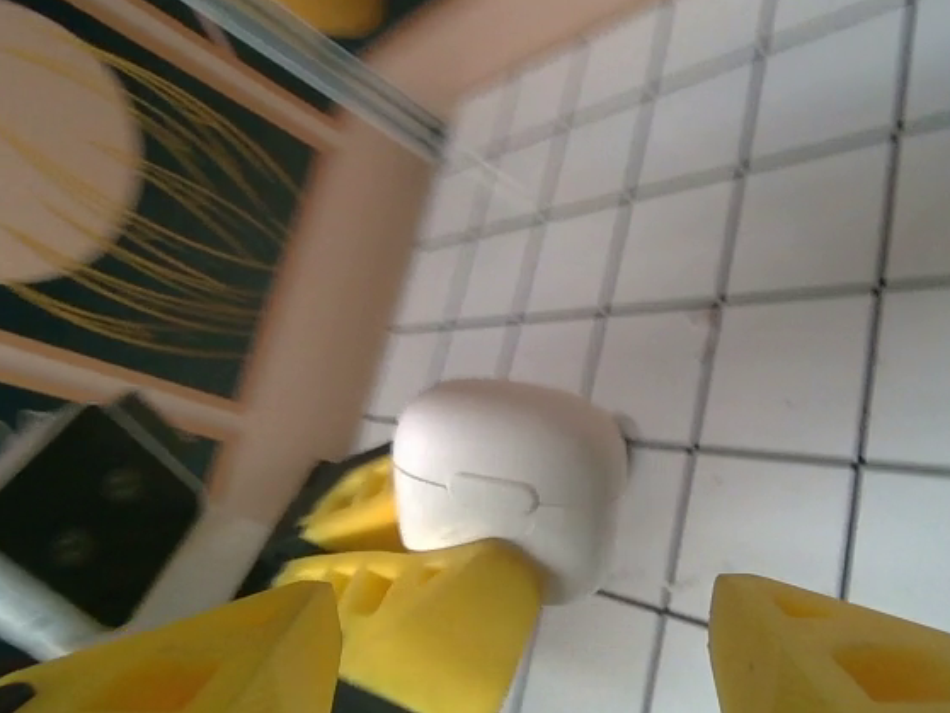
**Along the approach direction, how far is the charging case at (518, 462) past the fingertips? A rough figure will do.**
3 centimetres

